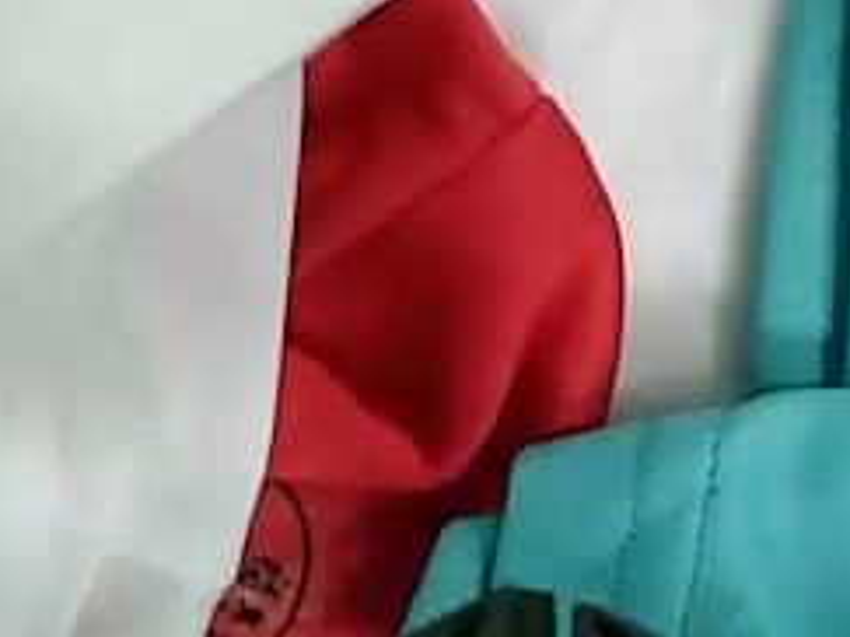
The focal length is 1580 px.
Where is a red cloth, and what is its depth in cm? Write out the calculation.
Location: (445, 327)
Edge pixels: (282, 353), (600, 421)
Apparent size = sqrt((600 - 282)^2 + (421 - 353)^2) = 325 px
Actual size ≈ 3.4 cm
Depth = focal length * actual size / apparent size = 1580 * 3.4 / 325 = 16.5 cm
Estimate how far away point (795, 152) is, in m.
0.166
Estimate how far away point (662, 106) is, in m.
0.167
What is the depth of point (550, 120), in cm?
15.2
